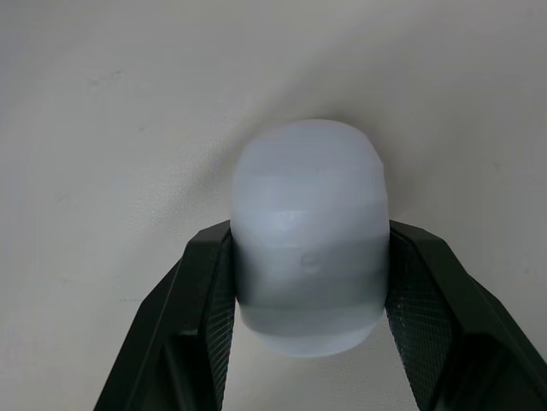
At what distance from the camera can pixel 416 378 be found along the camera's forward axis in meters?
0.071

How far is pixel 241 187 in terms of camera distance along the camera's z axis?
82 millimetres

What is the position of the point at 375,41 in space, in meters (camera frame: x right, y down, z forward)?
(0.031, -0.050, 0.102)

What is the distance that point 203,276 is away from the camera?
0.067 m

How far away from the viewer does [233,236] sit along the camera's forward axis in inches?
3.31

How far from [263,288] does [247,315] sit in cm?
1.0

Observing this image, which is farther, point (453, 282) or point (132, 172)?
point (132, 172)

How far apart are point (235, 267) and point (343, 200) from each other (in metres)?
0.032

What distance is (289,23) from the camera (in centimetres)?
10.5

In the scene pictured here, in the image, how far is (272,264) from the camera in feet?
0.251

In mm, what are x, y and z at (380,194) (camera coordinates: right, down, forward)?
(25, -3, 80)

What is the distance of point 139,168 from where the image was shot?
4.51 inches

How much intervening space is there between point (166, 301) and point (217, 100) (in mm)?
70

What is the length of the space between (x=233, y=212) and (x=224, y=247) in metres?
0.010

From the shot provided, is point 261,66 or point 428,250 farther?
point 261,66

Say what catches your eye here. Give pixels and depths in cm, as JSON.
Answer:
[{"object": "lid", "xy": [309, 274], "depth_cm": 7.6}]

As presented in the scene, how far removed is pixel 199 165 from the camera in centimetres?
11.2
